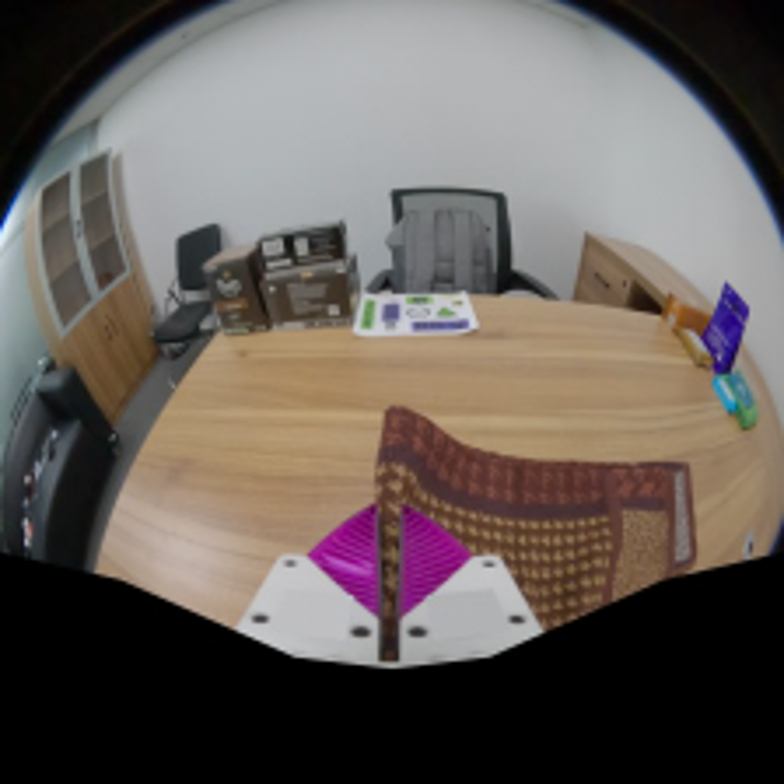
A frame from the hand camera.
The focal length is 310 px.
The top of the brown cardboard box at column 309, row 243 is 6.3 inches above the tabletop.
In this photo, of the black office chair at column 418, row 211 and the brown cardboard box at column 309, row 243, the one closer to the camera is the brown cardboard box.
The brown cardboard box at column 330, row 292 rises 3.8 inches from the tabletop.
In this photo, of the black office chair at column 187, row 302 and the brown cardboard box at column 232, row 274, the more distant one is the black office chair.
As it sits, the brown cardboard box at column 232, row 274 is 5.7 inches tall.
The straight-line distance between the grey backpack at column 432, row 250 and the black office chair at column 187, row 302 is 62.2 inches.
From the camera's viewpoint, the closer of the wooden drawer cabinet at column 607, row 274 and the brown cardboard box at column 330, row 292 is the brown cardboard box.
